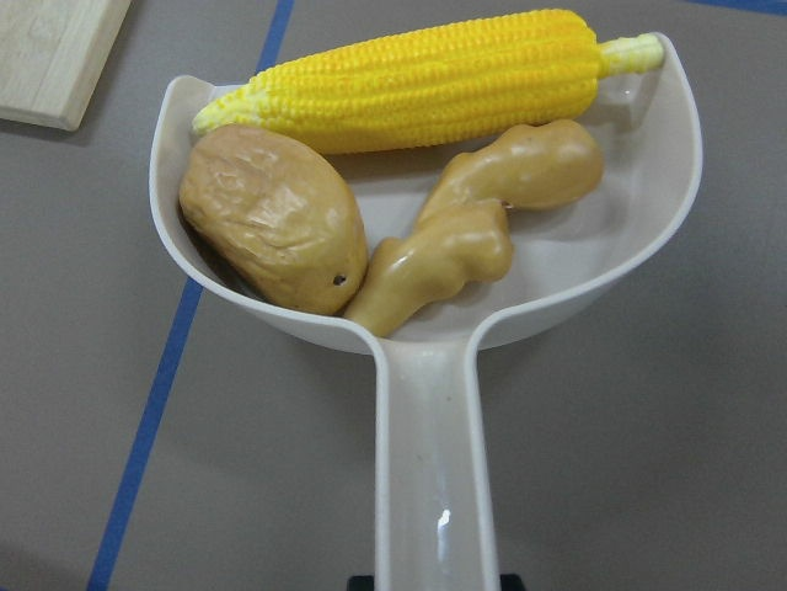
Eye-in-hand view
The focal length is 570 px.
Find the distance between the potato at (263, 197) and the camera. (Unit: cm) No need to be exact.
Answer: ~21 centimetres
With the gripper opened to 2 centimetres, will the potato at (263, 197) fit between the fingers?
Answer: No
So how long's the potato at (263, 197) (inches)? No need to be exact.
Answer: ~3 inches
